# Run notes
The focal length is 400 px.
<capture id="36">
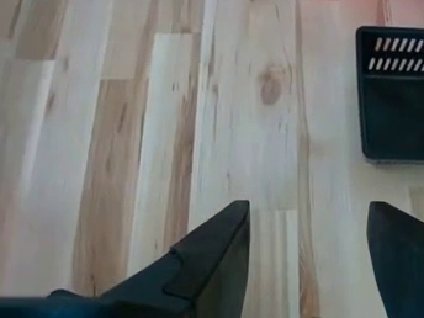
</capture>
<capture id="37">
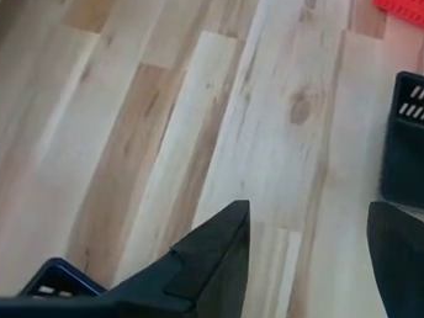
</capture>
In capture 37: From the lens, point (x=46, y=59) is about 38.5 cm away.
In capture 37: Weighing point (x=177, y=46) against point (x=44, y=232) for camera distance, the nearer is point (x=44, y=232).
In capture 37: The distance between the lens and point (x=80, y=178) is 34.7 cm.
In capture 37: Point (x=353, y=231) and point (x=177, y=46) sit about 23.3 cm from each other.
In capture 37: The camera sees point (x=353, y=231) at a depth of 32.1 cm.
